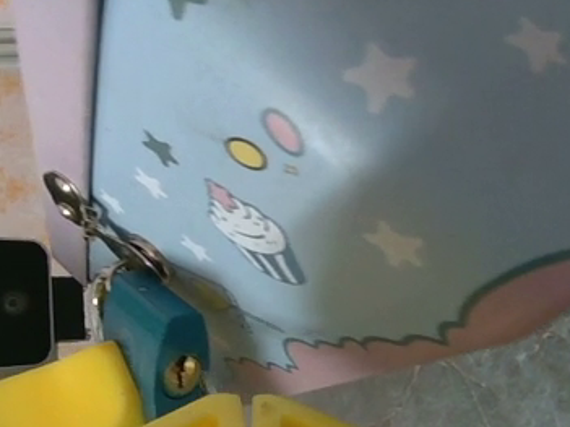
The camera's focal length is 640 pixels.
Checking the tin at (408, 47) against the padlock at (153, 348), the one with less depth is the tin.
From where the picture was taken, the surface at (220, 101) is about 7.5 cm away.
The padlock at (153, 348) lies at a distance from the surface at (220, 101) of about 5.6 cm.
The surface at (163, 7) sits 7.1 cm from the camera.
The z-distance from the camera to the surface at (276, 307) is 10.4 cm.
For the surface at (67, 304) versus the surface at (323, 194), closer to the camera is the surface at (323, 194).
